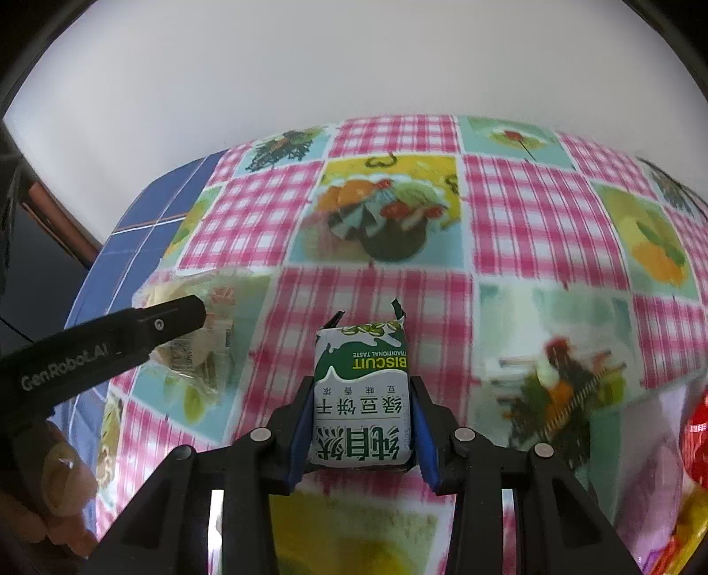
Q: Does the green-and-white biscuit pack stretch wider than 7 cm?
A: No
